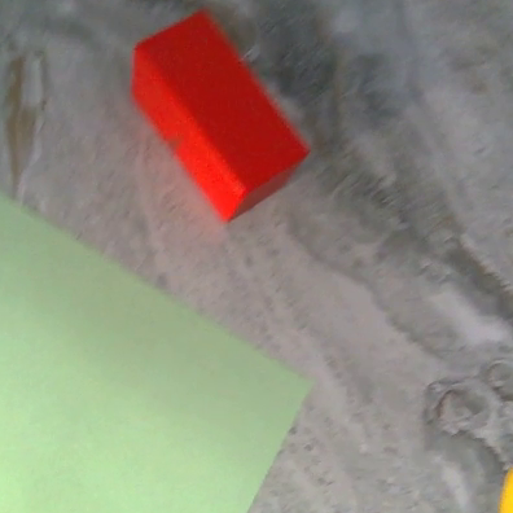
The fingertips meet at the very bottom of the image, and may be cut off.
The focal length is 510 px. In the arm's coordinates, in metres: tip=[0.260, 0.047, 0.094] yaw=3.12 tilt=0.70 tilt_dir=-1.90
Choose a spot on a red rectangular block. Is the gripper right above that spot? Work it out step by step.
Red rectangular block: at (218, 112)
Where the gripper would land: (181, 461)
Offset right in the picture ≈ 0.005 m
Offset up in the picture ≈ 0.111 m
Picture right, in the arm's axes = (cos(yaw), sin(yaw)) = (cos(3.12), sin(3.12)) = (-1.000, 0.022)
Picture up, in the arm's axes = (-sin(yaw), cos(yaw)) = (-0.022, -1.000)
Move = offset right × picture right + offset up × picture up = 0.005 × (-1.000, 0.022) + 0.111 × (-0.022, -1.000) = (-0.007, -0.111) m
New position = tip + move = (0.260, 0.047) + (-0.007, -0.111) = (0.253, -0.064) m
Distance to move = √((-0.007)² + (-0.111)²) = 0.111 m
Lined up (within 0.02 m)? 0.111 ≥ 0.02, so no
